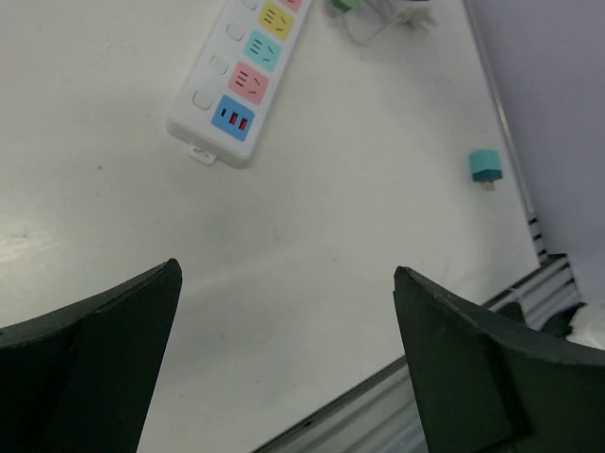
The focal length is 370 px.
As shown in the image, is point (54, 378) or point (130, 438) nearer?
point (54, 378)

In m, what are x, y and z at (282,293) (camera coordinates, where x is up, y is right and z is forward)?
(-0.067, -0.021, 0.373)

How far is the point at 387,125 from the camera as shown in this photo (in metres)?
0.48

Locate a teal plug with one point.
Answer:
[485,168]

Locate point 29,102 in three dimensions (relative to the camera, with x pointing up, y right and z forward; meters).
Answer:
(0.097, -0.214, 0.287)

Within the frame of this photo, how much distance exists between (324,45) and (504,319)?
0.43 m

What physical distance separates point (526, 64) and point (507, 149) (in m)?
0.15

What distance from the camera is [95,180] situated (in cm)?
30.3

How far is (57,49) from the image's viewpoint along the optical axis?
0.992ft

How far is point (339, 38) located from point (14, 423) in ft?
1.61

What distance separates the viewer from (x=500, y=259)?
570mm

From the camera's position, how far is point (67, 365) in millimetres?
79

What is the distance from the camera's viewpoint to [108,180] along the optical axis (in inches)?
12.12

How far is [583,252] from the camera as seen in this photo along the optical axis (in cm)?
64.7

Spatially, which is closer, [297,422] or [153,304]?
[153,304]

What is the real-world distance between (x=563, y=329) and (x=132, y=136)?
0.48 meters

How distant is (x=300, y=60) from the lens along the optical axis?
1.406 ft

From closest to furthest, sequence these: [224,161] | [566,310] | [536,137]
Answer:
1. [224,161]
2. [566,310]
3. [536,137]
